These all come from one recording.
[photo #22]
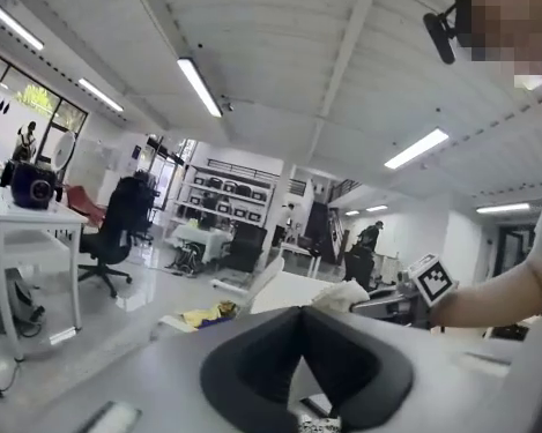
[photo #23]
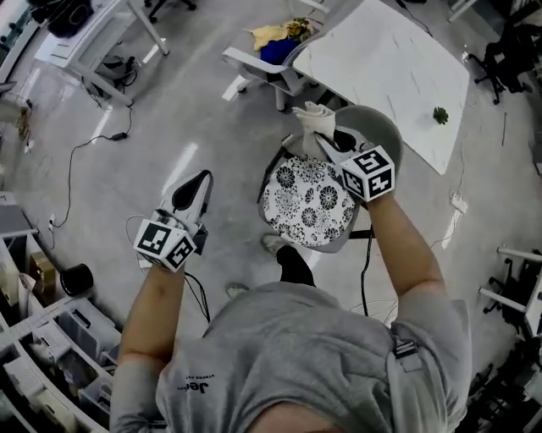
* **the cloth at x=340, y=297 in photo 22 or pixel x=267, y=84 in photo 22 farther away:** pixel x=267, y=84 in photo 22
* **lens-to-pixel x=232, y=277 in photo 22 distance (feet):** 9.4
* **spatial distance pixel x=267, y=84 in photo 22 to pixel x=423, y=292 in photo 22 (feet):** 9.1
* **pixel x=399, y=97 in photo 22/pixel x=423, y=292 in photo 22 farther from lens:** pixel x=399, y=97 in photo 22
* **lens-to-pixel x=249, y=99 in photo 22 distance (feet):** 8.3
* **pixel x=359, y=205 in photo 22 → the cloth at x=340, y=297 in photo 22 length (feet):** 17.0
